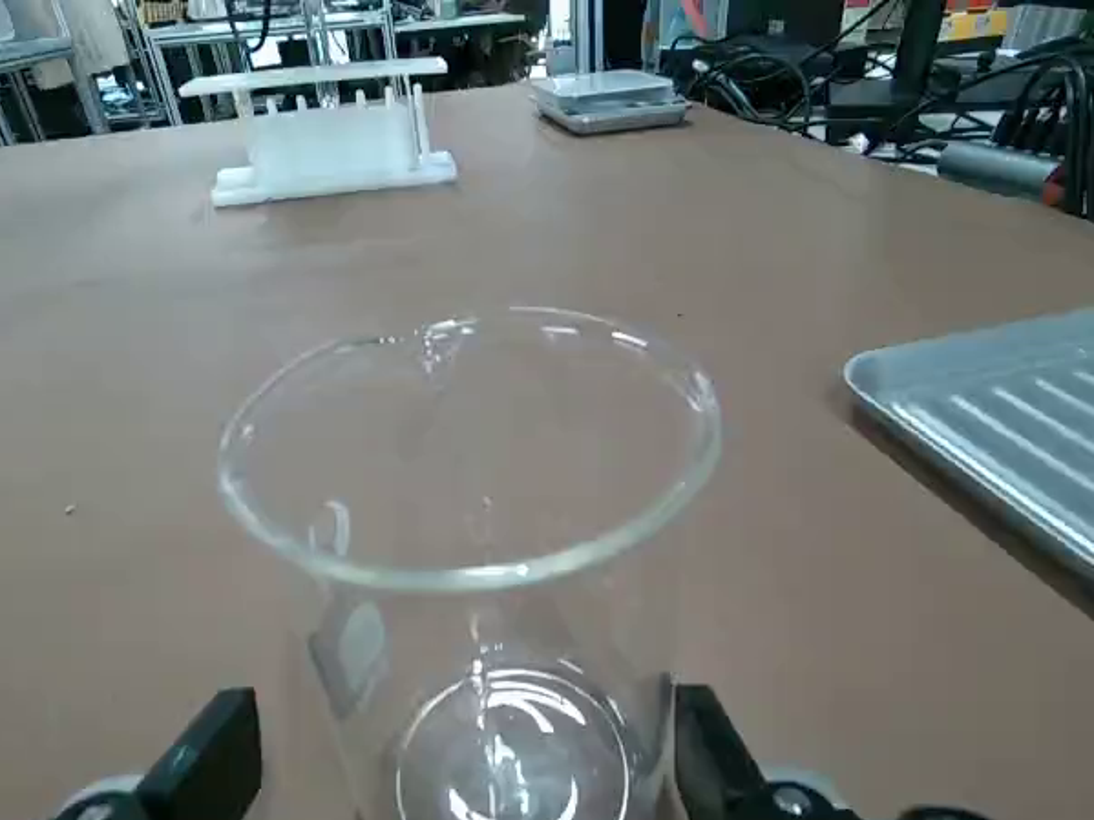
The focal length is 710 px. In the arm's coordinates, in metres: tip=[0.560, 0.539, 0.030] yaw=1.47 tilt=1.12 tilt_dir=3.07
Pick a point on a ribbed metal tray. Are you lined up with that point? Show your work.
Ribbed metal tray: at (994, 402)
Where the gripper would land if lowered vertically: (482, 750)
Offset right in the image ~ 0.200 m
Offset up in the image ~ 0.140 m
Image right, in the arm's axes = (cos(yaw), sin(yaw)) = (cos(1.47), sin(1.47)) = (0.101, 0.995)
Image up, in the arm's axes = (-sin(yaw), cos(yaw)) = (-0.995, 0.101)
Move = offset right * image right + offset up * image up = 0.200 * (0.101, 0.995) + 0.140 * (-0.995, 0.101) = (-0.119, 0.213) m
Target = tip + move = (0.560, 0.539) + (-0.119, 0.213) = (0.441, 0.752) m
Distance to move = sqrt((-0.119)**2 + 0.213**2) = 0.244 m
Lined up (within 0.02 m)? 0.244 >= 0.02, so no
